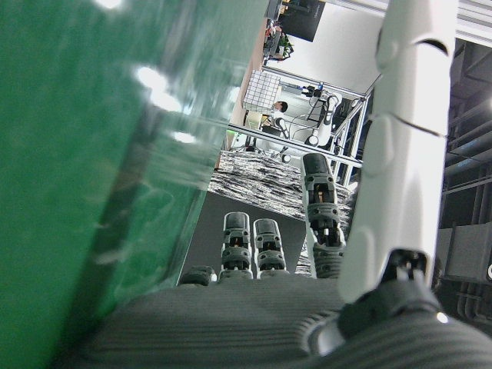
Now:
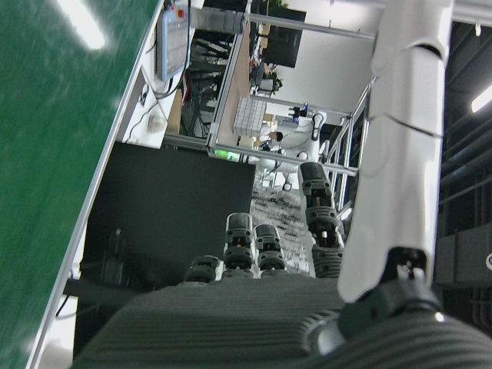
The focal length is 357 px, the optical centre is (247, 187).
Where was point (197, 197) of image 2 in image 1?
hidden
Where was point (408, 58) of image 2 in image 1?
moved
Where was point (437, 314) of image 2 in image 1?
on the gripper
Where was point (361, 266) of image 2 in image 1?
on the gripper
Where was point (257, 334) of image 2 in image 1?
on the gripper
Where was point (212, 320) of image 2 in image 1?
on the gripper
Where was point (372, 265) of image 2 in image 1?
on the gripper
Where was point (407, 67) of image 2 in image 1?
moved
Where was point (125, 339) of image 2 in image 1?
on the gripper
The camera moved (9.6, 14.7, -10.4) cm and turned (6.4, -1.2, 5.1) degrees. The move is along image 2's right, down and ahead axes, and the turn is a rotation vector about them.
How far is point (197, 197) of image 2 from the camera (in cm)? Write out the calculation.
In image 1: hidden, so can't triangulate
Depth ≈ 67.7 cm
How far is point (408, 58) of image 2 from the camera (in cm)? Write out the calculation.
In image 1: it moved, so can't triangulate
Depth ≈ 7.4 cm
